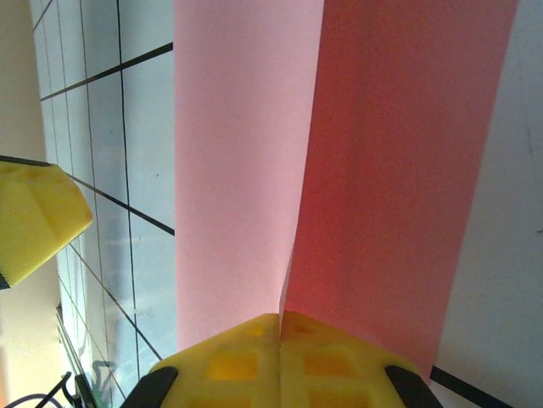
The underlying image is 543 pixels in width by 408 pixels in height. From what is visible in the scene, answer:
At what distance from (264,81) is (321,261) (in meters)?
0.066

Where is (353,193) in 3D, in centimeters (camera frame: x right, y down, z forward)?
(2.4, -0.4, 9.6)

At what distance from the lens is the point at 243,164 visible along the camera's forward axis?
0.441 feet

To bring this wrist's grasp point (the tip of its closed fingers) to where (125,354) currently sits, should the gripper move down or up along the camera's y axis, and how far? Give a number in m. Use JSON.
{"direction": "down", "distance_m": 0.102}

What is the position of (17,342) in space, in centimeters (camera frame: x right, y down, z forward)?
(-49.7, 26.4, 64.9)

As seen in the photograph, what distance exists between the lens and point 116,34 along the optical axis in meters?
0.231

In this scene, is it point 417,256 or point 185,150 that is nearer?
point 417,256

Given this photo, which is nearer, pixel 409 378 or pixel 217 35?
pixel 409 378

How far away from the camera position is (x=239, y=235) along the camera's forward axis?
5.61 inches

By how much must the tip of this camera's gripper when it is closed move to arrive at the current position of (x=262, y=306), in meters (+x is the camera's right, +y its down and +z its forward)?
(-0.006, 0.006, 0.043)

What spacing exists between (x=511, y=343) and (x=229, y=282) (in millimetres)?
109

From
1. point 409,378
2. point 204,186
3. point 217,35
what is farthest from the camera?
point 204,186

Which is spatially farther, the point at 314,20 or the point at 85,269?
the point at 85,269

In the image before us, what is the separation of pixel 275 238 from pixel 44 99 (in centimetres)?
53.5

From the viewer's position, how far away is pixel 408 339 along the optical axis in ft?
0.289

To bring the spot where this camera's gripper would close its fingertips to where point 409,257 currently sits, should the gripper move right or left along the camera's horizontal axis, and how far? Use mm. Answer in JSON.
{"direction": "right", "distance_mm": 33}

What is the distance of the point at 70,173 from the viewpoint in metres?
0.407

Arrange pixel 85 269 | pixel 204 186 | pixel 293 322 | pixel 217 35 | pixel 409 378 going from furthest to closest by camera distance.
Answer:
pixel 85 269, pixel 204 186, pixel 217 35, pixel 293 322, pixel 409 378

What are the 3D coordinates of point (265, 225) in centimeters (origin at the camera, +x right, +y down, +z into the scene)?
(-0.2, 0.7, 12.9)

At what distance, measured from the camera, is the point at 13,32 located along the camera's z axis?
1.803ft

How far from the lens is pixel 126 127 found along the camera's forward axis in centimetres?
23.6

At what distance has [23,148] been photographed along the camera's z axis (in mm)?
585

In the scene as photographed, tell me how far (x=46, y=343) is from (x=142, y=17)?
0.735 m

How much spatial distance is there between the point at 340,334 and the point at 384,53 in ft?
0.228

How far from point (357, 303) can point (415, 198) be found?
0.119ft

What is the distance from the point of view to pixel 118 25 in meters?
0.227

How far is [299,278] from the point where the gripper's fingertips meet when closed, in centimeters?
2.7
